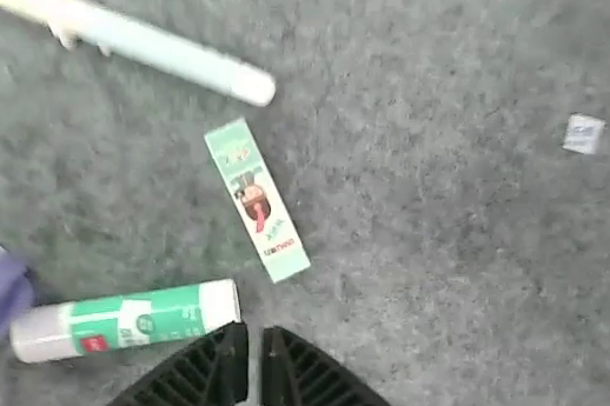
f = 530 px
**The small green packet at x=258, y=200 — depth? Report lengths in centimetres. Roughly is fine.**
Roughly 20cm.

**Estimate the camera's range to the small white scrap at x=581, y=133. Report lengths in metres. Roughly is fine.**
Roughly 0.21m.

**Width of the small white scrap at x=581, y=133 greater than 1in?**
No.

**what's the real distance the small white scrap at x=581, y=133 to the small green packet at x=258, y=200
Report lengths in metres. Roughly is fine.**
Roughly 0.13m.

